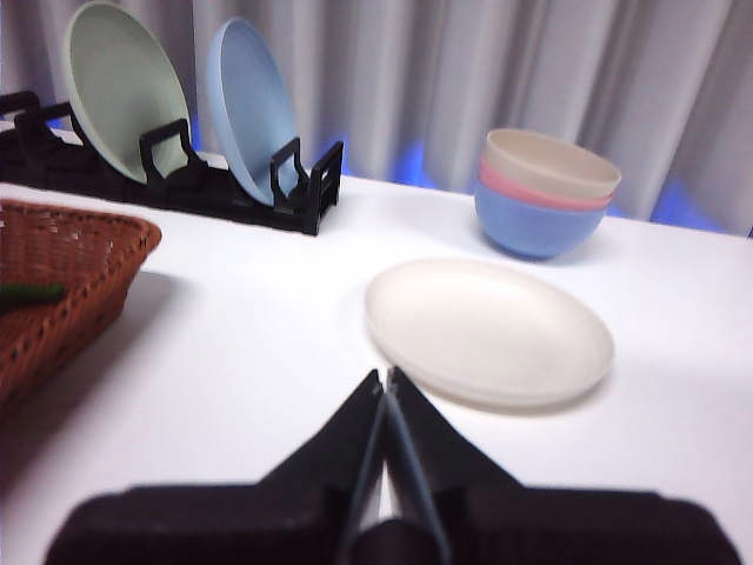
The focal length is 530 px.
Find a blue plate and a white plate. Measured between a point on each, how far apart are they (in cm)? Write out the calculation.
Blue plate: at (250, 100), depth ≈ 60.2 cm
White plate: at (482, 332), depth ≈ 44.6 cm
Gap across the image ≈ 34.2 cm
Depth gap = 60.2 − 44.6 = 15.6 cm
Total distance = √(gap across the image² + depth gap²) = √(34.2² + 15.6²) = 37.6 cm
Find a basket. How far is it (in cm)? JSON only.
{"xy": [90, 252], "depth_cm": 40.6}
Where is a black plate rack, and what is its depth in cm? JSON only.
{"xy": [38, 159], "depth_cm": 59.2}
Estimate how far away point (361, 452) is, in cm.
8.8
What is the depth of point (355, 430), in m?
0.097
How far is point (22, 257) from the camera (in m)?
0.405
